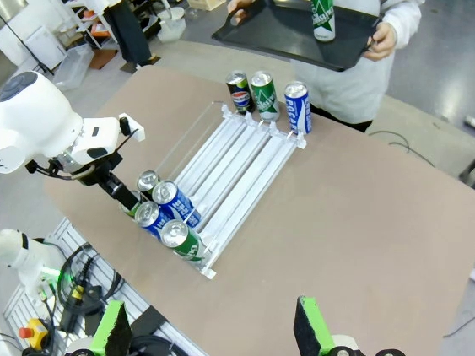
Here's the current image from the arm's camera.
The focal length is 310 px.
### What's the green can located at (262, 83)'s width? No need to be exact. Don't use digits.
Five centimetres.

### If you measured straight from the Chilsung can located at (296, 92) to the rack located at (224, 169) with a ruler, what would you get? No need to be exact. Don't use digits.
Twenty-five centimetres.

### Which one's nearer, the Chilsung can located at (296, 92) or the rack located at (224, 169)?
The Chilsung can.

